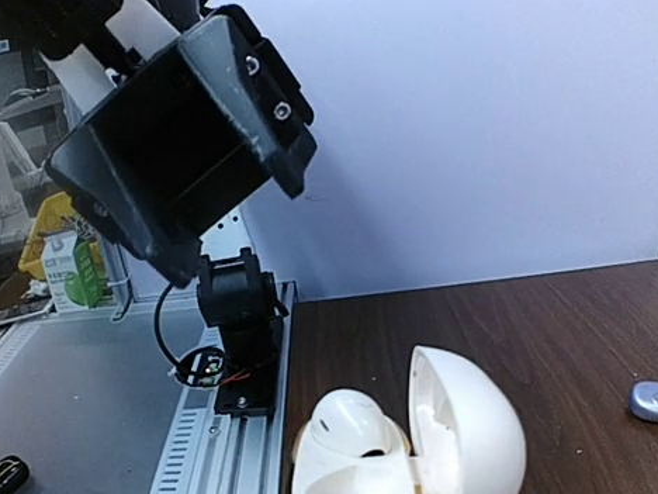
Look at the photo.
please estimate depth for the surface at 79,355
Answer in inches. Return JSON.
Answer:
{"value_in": 25.1}
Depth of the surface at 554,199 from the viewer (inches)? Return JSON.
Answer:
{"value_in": 28.9}
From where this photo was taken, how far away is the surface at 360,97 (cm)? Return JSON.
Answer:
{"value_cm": 66.9}
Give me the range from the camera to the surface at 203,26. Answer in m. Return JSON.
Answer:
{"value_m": 0.148}
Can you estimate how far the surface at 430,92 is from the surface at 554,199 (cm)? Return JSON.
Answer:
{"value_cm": 27.7}
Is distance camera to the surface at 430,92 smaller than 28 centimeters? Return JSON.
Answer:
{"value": false}
